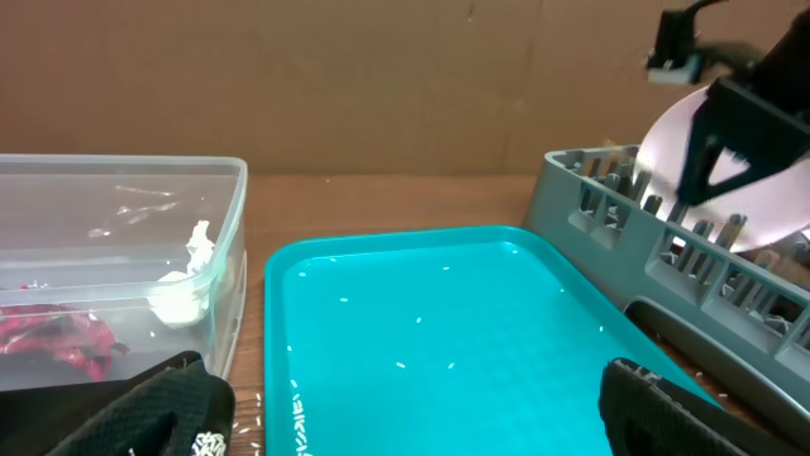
Q: Along the direction of approach, how far does the grey dish rack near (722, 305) lie ahead of the tips in centimeters? Number only.
A: 18.8
Q: The grey dish rack is to the right of the end effector, true? (Y/N)
A: Y.
